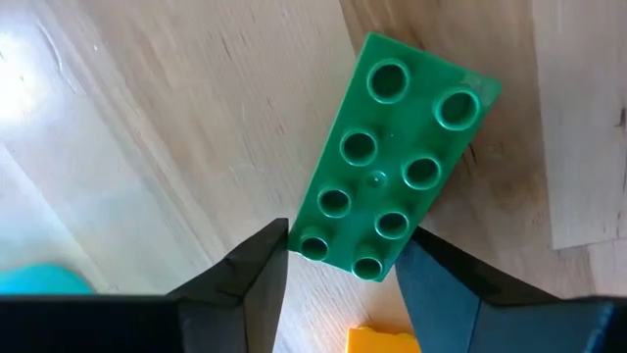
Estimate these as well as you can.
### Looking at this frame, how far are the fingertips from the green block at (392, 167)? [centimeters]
4.1 cm

